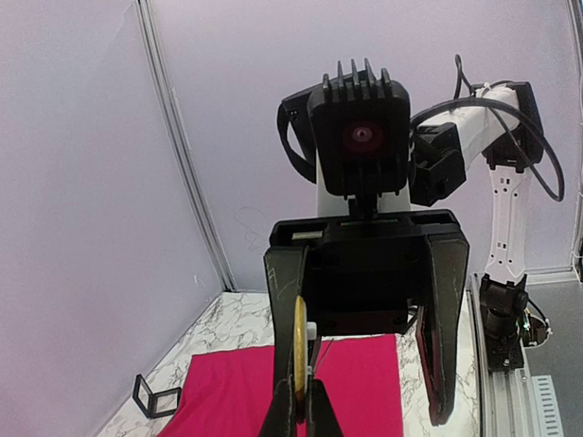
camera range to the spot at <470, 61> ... 52.4 centimeters.
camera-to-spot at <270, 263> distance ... 14.6 centimeters.
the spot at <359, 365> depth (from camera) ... 55.3 centimeters.
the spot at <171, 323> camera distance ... 78.6 centimeters.
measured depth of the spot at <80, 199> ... 59.3 centimeters.
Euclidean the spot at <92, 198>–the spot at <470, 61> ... 85.7 centimeters.
